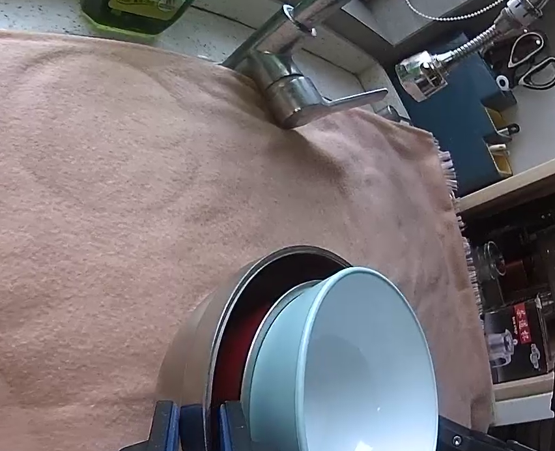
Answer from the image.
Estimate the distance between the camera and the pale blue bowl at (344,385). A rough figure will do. 17 cm
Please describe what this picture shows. A gripper is at a stack of nested bowls on a cloth-covered counter, with a metal faucet and some shelves nearby.
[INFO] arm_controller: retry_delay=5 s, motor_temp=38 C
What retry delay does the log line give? 5 s
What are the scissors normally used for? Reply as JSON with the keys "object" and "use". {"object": "scissors", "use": "cutting things"}
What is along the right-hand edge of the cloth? A pale fringe
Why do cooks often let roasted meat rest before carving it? Resting helps the meat keep more of its juices when it is cut.
